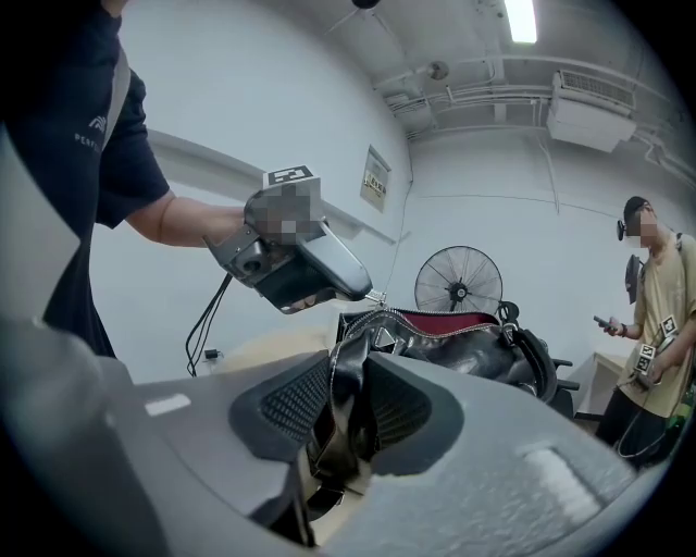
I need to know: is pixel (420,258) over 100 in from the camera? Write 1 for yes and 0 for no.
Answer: 0
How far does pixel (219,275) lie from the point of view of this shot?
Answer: 0.728 m
